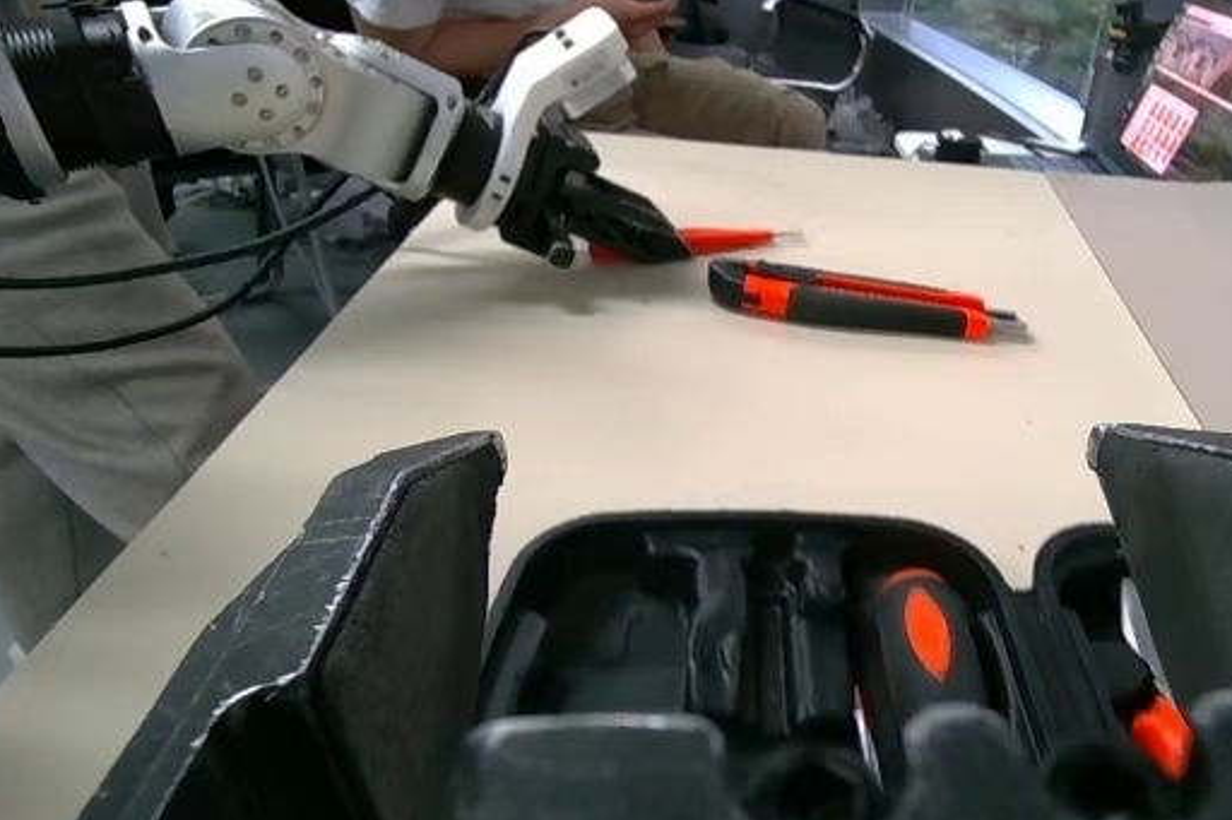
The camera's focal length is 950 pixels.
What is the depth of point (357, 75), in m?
0.39
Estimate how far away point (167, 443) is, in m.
0.76
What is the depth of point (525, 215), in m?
0.45
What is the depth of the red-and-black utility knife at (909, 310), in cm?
47.2
